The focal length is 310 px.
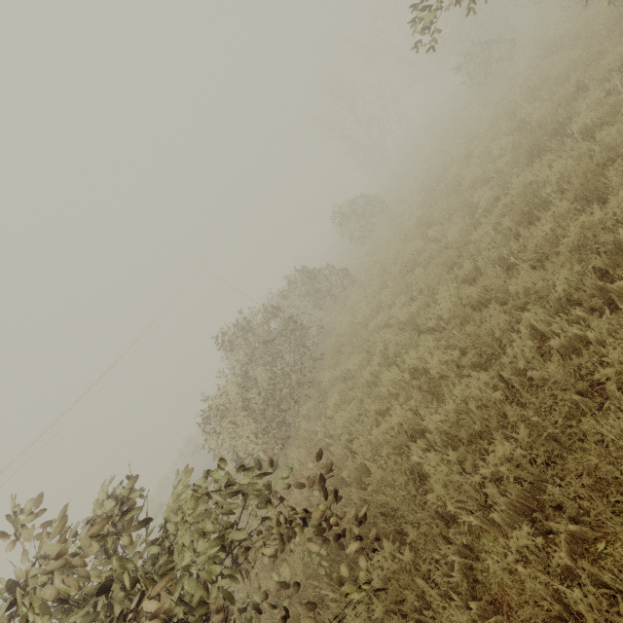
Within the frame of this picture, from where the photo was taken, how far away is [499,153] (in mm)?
8008

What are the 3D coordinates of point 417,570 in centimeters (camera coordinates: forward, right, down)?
(352, 119, 293)

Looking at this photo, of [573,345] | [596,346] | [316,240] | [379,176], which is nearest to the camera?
[596,346]

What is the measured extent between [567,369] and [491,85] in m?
16.6

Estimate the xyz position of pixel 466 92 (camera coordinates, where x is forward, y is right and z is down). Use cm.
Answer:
(1772, 883, -1243)

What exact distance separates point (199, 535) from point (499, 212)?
720cm

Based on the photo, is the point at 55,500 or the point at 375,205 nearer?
the point at 375,205

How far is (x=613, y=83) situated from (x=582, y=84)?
1.88 meters

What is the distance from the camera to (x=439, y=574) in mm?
3051

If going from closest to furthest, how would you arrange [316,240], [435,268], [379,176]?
[435,268] < [379,176] < [316,240]

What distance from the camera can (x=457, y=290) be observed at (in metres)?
5.97

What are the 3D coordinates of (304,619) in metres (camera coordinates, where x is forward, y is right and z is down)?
(3.04, -0.07, 3.00)

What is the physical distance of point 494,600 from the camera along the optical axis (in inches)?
108

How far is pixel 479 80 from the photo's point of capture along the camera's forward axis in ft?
48.3

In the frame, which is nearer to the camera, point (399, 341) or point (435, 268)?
point (399, 341)

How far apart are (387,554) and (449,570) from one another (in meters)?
0.59

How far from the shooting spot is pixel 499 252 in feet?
17.4

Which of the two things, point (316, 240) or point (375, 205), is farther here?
point (316, 240)

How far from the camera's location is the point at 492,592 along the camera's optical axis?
2.79 m

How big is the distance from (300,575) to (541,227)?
5752 mm

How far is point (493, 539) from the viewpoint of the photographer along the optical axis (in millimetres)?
3043

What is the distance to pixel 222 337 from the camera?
412 inches
